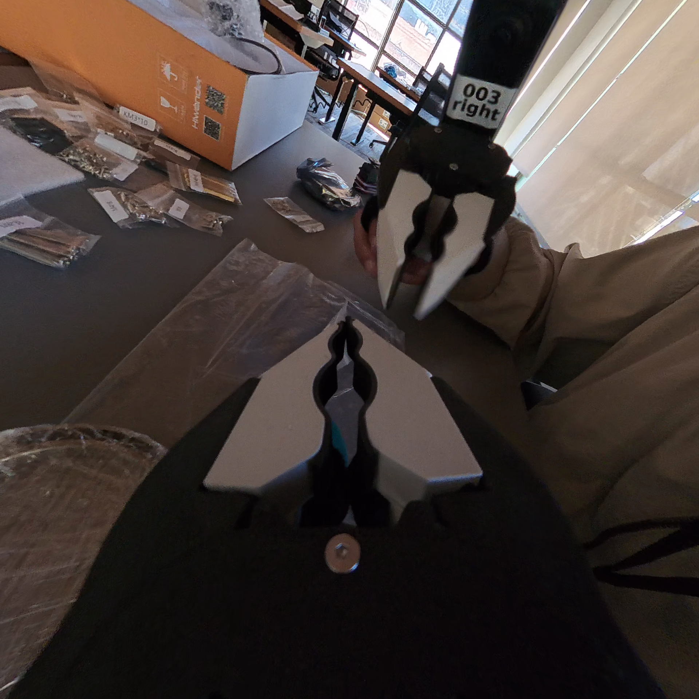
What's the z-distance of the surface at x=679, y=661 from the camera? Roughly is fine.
~7in
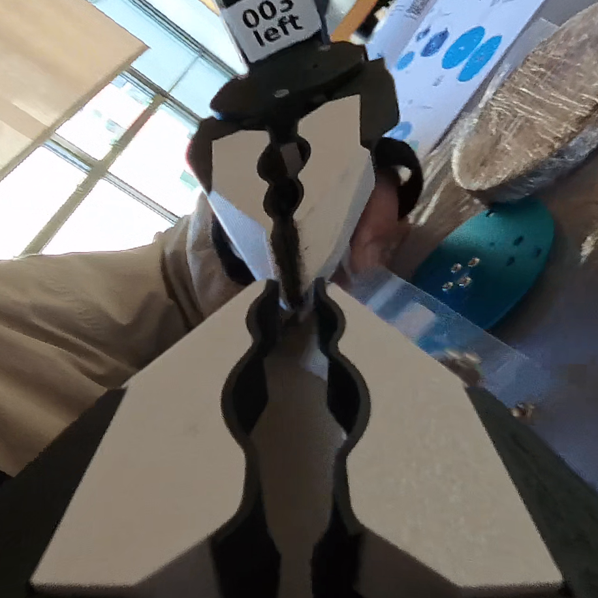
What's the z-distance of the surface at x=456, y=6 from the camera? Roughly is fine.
~18in
